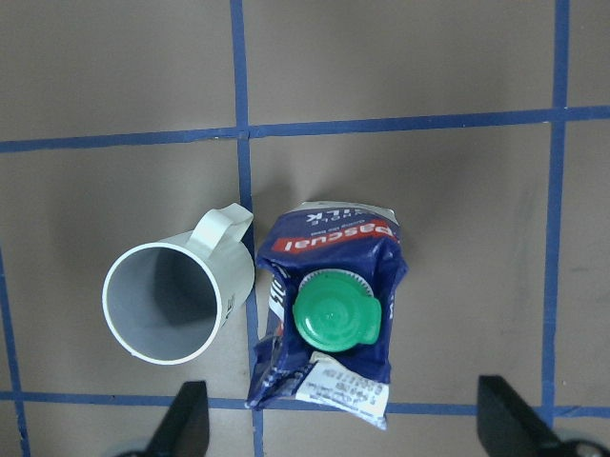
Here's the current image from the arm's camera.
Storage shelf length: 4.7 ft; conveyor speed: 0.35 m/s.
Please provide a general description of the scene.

A white mug lies on its side to the left of a dark blue packet with red lettering. A round green object sits on top of the packet. Two dark fingertips are visible at the lower edge of the view.

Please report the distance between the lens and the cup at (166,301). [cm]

Somewhere near 36.1 centimetres.

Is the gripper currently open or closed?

The gripper is open.

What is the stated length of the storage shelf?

4.7 ft

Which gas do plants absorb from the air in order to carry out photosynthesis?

Carbon dioxide

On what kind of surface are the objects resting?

The objects are resting on a flat greyish surface marked with a grid of blue lines.

